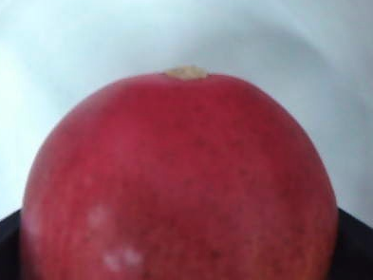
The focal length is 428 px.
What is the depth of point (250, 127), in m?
0.09
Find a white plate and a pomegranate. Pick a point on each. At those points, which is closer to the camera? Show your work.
White plate: at (55, 9), depth ≈ 16.9 cm
Pomegranate: at (178, 209), depth ≈ 8.1 cm
Depths: 8.1 < 16.9
Closer to the camera: pomegranate
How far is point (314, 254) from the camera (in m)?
0.09
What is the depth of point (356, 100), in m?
0.16
